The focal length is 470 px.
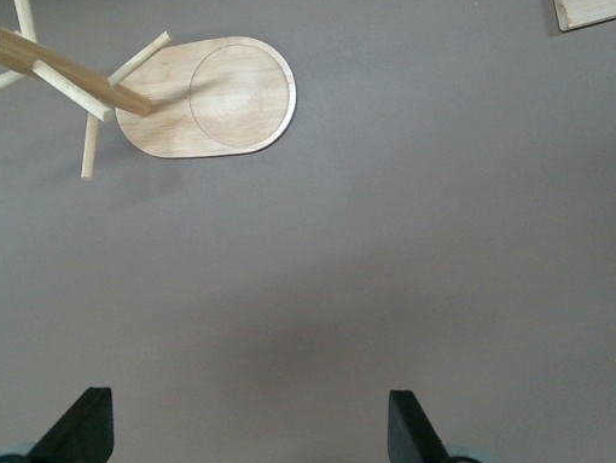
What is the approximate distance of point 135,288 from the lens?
0.58 metres

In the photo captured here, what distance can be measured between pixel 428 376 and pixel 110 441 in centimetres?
50.6

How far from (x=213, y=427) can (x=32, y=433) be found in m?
0.24

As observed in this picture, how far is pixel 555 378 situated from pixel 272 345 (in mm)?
352

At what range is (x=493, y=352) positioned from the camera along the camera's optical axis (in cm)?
59.0

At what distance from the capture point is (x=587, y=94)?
21.83 inches

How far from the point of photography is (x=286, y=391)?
59.6 cm

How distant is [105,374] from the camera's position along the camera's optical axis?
0.59 m

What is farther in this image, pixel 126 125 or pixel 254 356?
pixel 254 356

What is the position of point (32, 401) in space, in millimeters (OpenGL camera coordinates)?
(-364, -225, -597)

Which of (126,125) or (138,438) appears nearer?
(126,125)

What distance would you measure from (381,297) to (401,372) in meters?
0.10

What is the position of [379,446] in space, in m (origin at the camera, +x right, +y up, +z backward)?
(0.091, -0.273, -0.604)

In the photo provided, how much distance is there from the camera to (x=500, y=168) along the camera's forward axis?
22.23 inches

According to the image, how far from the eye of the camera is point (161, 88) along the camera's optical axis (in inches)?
21.53

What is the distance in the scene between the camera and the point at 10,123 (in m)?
0.56

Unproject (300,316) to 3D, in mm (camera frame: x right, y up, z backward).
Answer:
(-10, -105, -584)

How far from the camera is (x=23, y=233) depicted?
57.1 cm

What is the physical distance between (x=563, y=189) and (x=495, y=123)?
0.11 meters

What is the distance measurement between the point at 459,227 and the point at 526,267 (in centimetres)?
9.4
